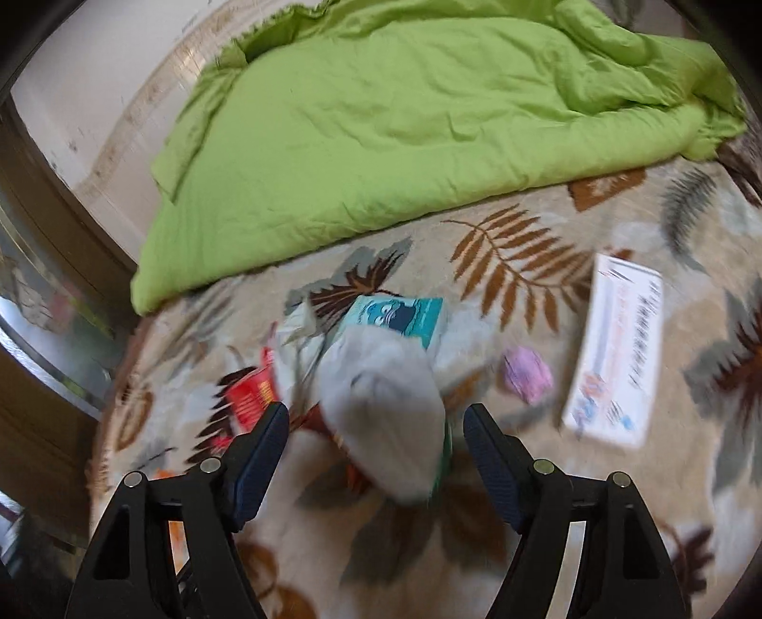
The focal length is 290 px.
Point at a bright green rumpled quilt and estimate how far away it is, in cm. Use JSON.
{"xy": [405, 108], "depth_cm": 28.7}
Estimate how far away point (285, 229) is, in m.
0.346
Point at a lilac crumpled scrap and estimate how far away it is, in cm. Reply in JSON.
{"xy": [525, 373], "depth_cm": 14.3}
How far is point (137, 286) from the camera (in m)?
0.500
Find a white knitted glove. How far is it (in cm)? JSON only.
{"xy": [381, 404], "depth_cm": 14.2}
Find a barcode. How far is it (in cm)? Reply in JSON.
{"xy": [616, 348], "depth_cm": 12.2}
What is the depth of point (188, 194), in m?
0.387
